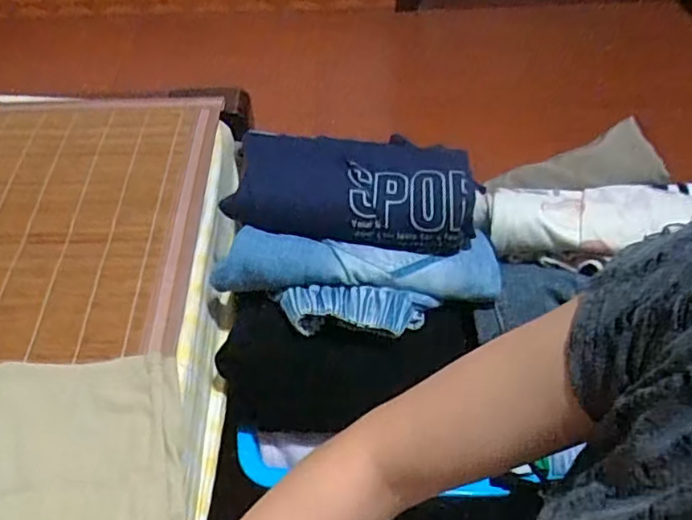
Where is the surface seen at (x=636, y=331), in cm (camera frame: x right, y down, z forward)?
(13.2, 3.2, 28.7)

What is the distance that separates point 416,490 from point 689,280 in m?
0.223

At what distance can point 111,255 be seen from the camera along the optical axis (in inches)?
26.87

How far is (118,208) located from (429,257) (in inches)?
14.76

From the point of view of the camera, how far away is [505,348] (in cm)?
36.8

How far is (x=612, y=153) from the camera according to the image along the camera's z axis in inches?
30.51

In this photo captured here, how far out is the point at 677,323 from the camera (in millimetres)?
269

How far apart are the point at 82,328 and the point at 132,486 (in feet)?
0.606

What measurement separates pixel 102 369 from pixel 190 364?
0.084 m

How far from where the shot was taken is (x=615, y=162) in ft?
2.559

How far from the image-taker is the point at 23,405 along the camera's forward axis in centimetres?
57.6

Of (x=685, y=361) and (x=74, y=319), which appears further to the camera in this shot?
(x=74, y=319)

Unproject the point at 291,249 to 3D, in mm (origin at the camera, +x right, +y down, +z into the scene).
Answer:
(-57, -11, 642)

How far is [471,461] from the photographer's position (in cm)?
37.6

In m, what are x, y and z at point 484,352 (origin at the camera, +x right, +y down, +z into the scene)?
(0.083, 0.056, 0.377)

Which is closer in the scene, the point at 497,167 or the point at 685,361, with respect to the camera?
the point at 685,361

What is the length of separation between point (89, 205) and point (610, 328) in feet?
2.059

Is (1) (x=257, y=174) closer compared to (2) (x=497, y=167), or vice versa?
(1) (x=257, y=174)

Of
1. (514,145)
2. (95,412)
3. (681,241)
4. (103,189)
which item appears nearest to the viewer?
(681,241)

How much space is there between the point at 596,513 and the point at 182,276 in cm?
48.6

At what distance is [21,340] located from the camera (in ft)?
2.004

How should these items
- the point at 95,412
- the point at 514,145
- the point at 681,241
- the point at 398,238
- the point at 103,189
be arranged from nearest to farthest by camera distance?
the point at 681,241 → the point at 95,412 → the point at 398,238 → the point at 103,189 → the point at 514,145

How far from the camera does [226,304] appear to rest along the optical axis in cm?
73.2
